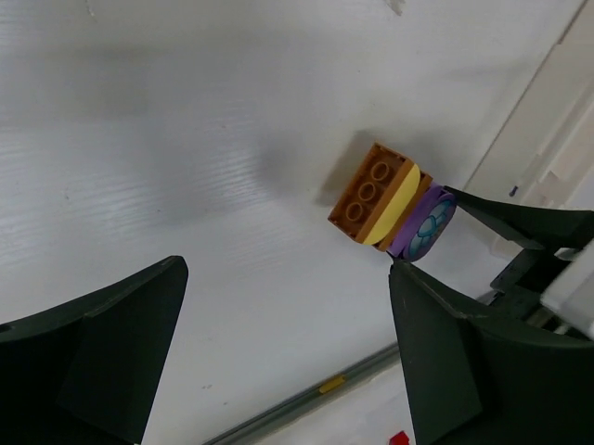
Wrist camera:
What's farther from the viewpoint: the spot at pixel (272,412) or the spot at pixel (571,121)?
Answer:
spot at pixel (272,412)
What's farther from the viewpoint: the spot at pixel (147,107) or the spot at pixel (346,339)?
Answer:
spot at pixel (346,339)
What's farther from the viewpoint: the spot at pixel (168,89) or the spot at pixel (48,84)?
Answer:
spot at pixel (168,89)
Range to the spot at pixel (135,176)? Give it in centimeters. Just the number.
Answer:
20.4
